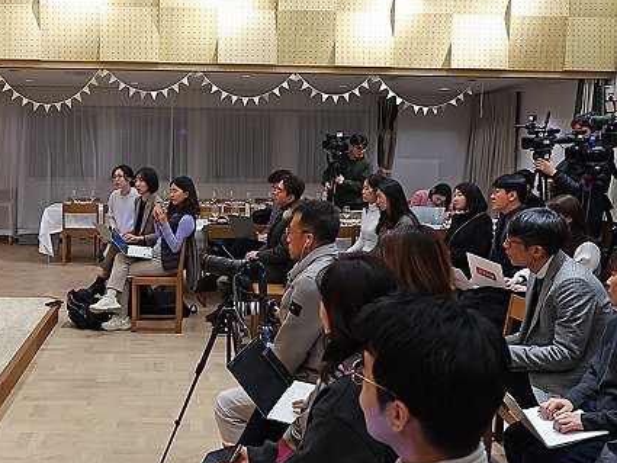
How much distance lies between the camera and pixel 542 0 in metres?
9.25

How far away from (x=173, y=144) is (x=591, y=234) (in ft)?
26.3

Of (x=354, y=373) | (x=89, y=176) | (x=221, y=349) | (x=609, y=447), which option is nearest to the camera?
(x=354, y=373)

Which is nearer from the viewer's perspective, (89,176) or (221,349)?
(221,349)

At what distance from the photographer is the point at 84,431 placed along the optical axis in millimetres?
4149

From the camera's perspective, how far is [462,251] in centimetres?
575

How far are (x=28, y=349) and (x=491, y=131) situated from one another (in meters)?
8.07

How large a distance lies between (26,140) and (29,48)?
3.95m

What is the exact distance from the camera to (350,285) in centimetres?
213

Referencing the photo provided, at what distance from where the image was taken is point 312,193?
12900 mm

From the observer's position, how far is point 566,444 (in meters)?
2.65

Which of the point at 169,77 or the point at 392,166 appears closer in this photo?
the point at 169,77

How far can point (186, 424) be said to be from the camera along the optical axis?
14.4 feet

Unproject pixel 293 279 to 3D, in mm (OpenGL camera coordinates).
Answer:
(-68, -186, -3265)

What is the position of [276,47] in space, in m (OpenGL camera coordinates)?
(-0.37, 1.90, -8.92)

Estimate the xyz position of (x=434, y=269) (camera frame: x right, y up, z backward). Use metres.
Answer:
(0.39, -0.12, -2.78)

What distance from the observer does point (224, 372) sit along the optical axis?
5479 millimetres

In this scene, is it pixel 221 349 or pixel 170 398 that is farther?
pixel 221 349

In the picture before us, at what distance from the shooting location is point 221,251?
7.99 metres

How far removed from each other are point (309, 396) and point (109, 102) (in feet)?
34.8

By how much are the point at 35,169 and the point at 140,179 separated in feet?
17.0

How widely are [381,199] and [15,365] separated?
248 cm

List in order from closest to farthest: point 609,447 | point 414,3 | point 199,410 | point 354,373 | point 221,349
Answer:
point 354,373 → point 609,447 → point 199,410 → point 221,349 → point 414,3
